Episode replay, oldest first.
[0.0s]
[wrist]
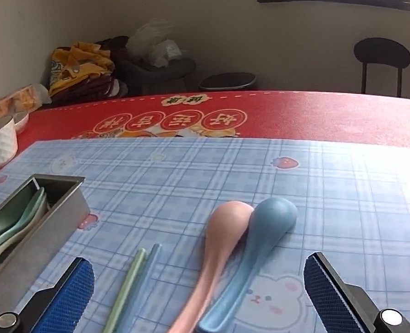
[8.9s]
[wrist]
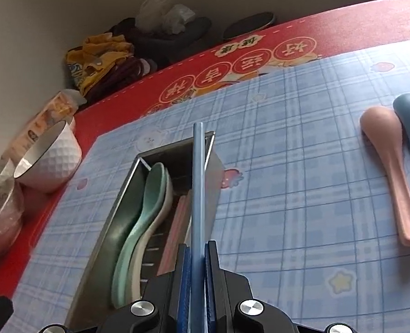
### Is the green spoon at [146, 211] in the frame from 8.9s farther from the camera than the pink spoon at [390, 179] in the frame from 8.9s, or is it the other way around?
the green spoon

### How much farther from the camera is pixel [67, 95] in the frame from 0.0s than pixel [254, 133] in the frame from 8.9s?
51.8 cm

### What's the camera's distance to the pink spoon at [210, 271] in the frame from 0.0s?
19.1 cm

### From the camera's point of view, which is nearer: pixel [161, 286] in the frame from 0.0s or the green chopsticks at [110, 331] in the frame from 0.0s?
the green chopsticks at [110, 331] in the frame from 0.0s

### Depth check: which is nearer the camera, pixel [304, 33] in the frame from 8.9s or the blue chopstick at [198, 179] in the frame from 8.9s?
the blue chopstick at [198, 179] in the frame from 8.9s

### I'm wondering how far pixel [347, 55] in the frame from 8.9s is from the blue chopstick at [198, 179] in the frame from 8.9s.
29.3 cm

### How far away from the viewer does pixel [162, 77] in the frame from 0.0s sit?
105.2 cm

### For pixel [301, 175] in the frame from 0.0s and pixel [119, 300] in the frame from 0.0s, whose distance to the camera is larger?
pixel [301, 175] in the frame from 0.0s

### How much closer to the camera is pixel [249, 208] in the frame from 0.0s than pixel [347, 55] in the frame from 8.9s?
7.9 cm

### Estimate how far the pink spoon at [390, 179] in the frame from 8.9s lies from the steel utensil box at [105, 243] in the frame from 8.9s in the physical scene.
23.3 cm

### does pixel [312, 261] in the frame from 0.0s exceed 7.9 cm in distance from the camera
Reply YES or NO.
YES

